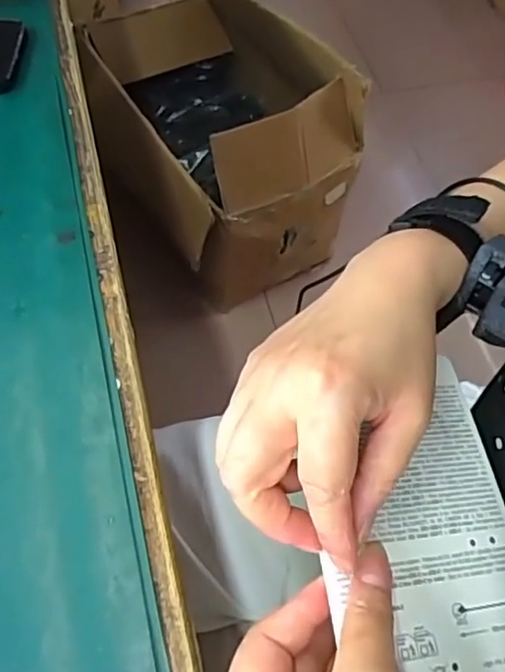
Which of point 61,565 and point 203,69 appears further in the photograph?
point 203,69

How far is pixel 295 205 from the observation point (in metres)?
0.992

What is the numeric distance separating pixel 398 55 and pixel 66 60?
148.0 centimetres

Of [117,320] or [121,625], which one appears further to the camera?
[117,320]

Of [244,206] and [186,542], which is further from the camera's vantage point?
[244,206]

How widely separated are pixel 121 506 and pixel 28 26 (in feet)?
1.220

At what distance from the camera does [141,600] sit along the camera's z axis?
0.271 meters

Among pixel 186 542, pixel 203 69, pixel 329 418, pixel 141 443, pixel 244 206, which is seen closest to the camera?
pixel 329 418

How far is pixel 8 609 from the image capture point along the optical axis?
265mm

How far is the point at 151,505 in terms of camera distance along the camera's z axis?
291 millimetres

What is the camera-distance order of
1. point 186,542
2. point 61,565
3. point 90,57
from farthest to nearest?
point 90,57 > point 186,542 > point 61,565

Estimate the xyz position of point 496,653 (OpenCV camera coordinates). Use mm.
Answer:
(102, 133, 262)

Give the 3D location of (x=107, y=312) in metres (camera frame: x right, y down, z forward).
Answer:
(-0.085, -0.015, 0.336)

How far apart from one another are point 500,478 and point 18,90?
399mm

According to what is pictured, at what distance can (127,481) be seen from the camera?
293 millimetres

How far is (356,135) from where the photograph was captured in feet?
3.364

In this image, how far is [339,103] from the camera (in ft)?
3.165

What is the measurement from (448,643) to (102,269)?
25.8cm

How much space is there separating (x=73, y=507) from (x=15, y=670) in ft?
0.220

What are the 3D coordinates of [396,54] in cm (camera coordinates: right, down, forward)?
(42.1, -83.2, 165.8)

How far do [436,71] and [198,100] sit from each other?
0.758 m

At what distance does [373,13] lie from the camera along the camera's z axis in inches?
67.95

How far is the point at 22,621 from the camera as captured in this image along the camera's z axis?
264mm
